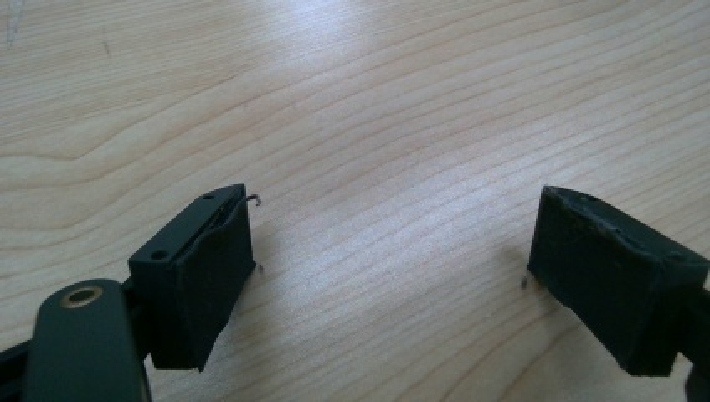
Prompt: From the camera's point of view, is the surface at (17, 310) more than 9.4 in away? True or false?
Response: false

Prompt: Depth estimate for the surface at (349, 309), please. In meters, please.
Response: roughly 0.098 m

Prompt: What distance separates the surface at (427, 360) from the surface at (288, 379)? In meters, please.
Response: roughly 0.035 m

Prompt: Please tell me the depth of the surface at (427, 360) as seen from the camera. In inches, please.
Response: roughly 3.6 in

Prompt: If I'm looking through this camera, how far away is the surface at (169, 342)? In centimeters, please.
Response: roughly 6.6 cm

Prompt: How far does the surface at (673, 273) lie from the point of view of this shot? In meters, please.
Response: roughly 0.057 m

